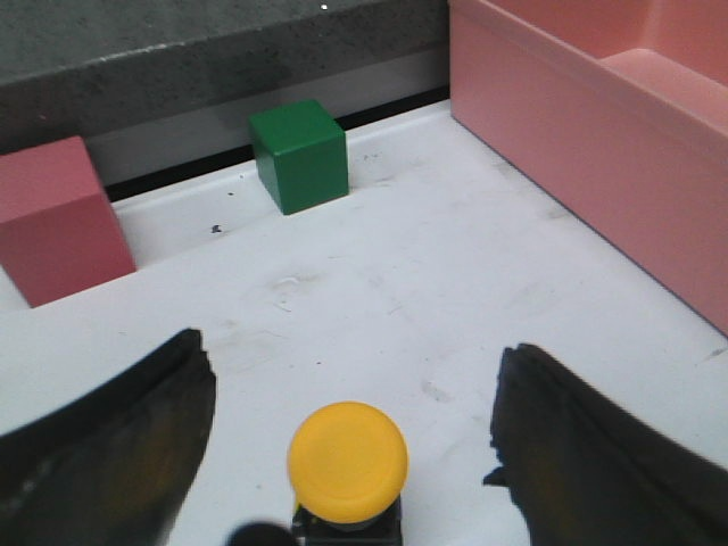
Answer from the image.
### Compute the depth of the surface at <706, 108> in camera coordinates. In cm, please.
about 45.1 centimeters

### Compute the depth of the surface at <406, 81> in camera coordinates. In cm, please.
about 43.2 centimeters

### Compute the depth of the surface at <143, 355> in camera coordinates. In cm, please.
about 28.9 centimeters

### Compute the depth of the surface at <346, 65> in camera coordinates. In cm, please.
about 39.5 centimeters

